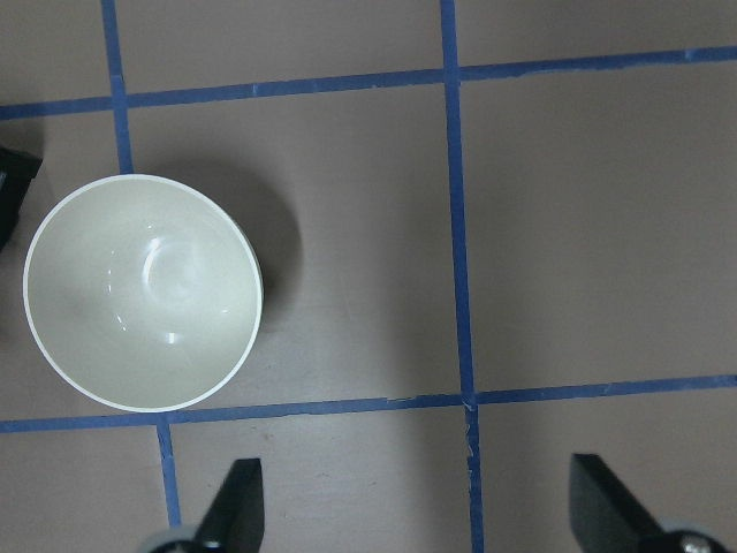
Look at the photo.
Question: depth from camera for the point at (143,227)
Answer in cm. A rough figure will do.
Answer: 39 cm.

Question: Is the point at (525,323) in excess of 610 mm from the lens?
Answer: Nope.

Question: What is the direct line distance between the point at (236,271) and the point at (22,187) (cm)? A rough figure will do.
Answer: 17 cm.

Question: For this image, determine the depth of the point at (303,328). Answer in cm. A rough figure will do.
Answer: 41 cm.

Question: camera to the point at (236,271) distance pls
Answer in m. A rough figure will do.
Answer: 0.39 m.

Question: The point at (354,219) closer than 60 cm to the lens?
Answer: Yep.

